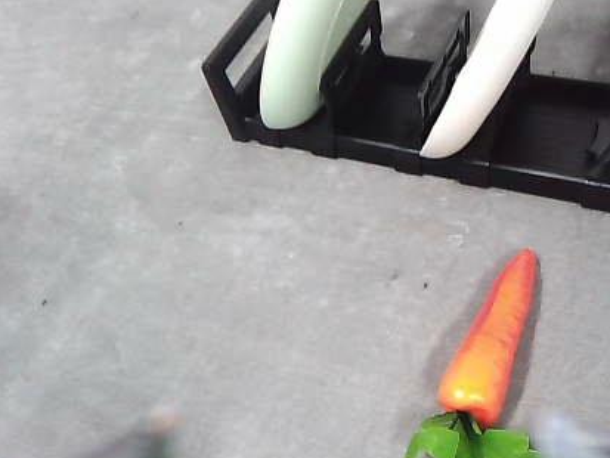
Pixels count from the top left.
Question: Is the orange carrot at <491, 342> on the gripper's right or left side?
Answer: right

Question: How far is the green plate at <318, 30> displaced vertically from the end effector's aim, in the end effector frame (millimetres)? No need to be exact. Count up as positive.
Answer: +79

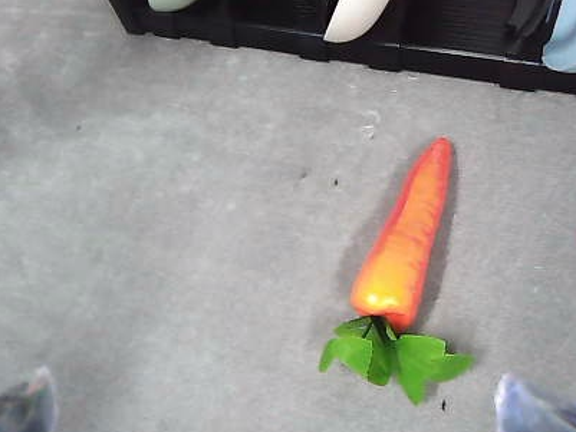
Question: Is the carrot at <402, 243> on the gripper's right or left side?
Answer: right

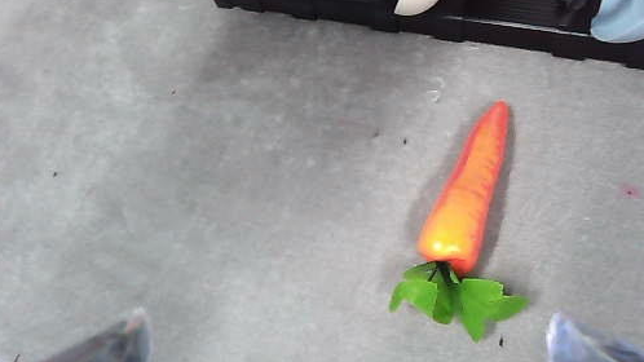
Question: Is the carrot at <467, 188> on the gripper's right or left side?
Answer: right

